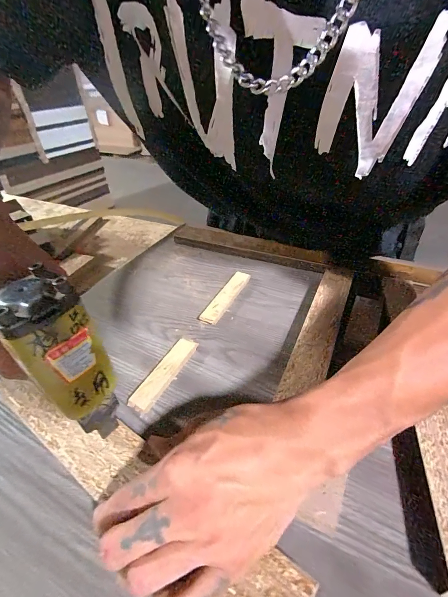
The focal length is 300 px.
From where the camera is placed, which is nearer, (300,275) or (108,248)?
(300,275)

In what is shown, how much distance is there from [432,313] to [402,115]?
0.406 feet

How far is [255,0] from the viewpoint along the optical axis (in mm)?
164

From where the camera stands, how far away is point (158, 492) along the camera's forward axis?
17.7 centimetres

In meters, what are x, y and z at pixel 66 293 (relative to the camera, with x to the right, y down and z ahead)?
(-0.085, -0.003, 0.165)

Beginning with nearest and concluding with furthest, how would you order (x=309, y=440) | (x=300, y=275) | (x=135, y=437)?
(x=309, y=440) → (x=135, y=437) → (x=300, y=275)

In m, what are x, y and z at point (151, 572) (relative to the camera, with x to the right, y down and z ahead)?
(-0.038, 0.143, 0.159)

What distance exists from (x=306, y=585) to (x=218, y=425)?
98 mm

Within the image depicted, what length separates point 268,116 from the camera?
21.3 centimetres

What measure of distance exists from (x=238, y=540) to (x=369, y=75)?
10.30 inches

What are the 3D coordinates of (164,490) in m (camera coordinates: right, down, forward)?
(-0.034, 0.110, 0.175)

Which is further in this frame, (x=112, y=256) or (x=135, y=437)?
(x=112, y=256)

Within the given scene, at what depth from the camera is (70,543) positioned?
211mm

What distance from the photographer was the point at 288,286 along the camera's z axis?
16.98 inches

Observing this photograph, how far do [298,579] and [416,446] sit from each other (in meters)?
0.127

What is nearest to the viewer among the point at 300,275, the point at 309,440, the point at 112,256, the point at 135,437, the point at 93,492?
the point at 309,440

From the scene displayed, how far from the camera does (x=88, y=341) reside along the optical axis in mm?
185

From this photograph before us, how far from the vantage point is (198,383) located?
1.036 feet

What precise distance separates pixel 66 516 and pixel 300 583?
6.57 inches

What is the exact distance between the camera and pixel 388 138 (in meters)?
0.197

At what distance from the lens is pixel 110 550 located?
16.1 cm

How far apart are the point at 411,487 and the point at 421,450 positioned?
27 millimetres

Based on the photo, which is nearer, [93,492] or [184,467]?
[184,467]
